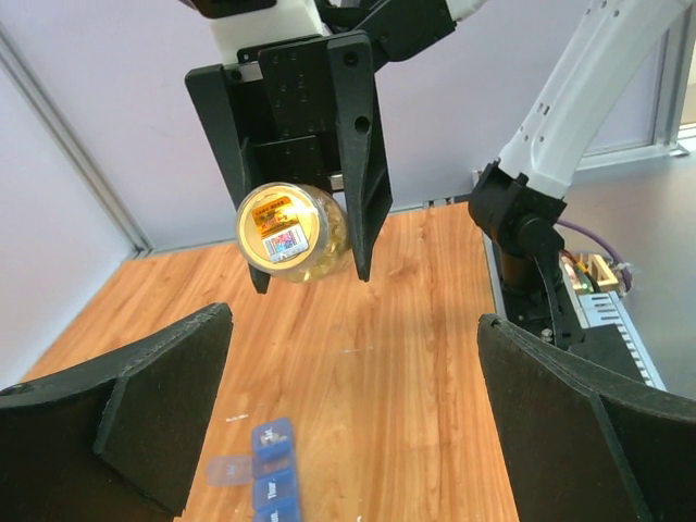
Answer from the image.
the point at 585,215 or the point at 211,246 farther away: The point at 211,246.
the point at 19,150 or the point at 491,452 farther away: The point at 19,150.
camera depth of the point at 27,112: 30 in.
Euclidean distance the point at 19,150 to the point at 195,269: 14 in.
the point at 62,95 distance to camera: 30 in.
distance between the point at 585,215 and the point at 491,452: 15 in.
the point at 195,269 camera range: 30 in.
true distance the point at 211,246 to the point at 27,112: 16 in.
